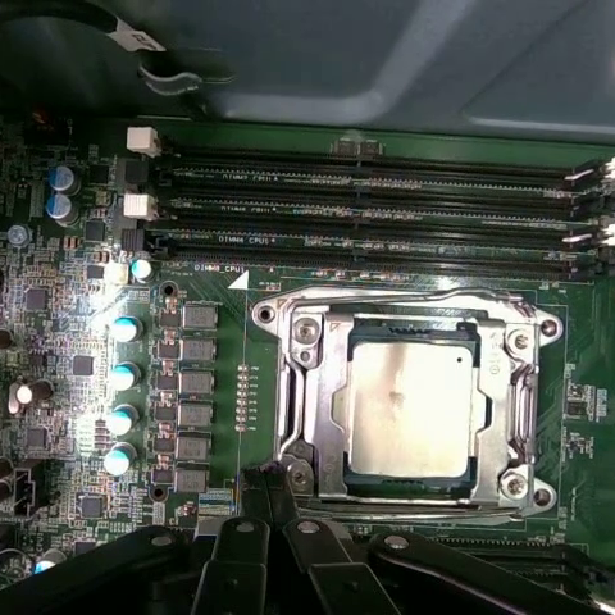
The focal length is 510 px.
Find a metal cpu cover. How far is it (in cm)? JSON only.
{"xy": [428, 410], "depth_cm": 16.0}
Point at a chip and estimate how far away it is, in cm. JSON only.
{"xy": [81, 364], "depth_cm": 16.6}
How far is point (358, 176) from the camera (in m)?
0.167
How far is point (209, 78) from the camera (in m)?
0.150
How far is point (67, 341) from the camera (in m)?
0.166
